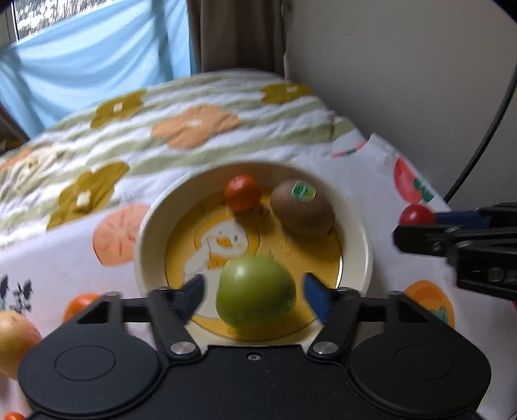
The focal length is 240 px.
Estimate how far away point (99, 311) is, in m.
0.081
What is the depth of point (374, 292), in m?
0.198
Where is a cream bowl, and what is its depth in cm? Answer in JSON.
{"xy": [366, 255], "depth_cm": 18.5}
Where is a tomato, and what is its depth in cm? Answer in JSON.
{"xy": [417, 214], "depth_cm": 13.2}
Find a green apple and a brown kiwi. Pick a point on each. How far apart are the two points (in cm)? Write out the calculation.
Green apple: pixel (255, 292), depth ≈ 13.3 cm
Brown kiwi: pixel (302, 207), depth ≈ 20.8 cm
Gap in the image plane ≈ 6.8 cm
Depth gap = 20.8 - 13.3 = 7.5 cm
Distance = √(gap in the image plane² + depth gap²) = √(6.8² + 7.5²) = 10.1 cm
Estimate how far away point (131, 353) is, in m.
0.054
